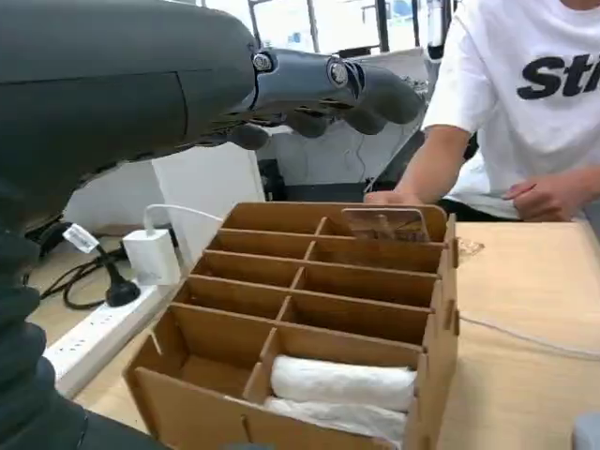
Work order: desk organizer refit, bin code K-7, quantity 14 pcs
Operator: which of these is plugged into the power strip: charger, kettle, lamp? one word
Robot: Charger
Operator: Taking 20 cm as the threshold, is point (187, 337) beyond it from the camera? Answer yes or no.
Robot: yes
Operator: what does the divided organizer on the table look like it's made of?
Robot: It looks like it's made of thin brown wood board or fibreboard.
Operator: Check whether the distance from the camera to the brownish card @ (386, 223) is below 40 cm. Answer yes or no.
Robot: yes
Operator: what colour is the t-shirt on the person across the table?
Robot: White with black lettering
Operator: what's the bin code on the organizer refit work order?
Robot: K-7
